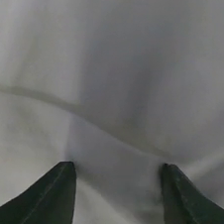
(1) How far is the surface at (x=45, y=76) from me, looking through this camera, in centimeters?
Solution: 13.5 cm
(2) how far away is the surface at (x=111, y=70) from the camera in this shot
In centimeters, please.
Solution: 12.8 cm
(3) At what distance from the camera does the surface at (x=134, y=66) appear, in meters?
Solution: 0.126 m
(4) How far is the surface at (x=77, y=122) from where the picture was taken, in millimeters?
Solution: 141 mm
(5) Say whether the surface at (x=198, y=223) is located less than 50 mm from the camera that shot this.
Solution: nope
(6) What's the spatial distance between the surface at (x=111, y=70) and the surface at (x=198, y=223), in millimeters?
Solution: 61 mm
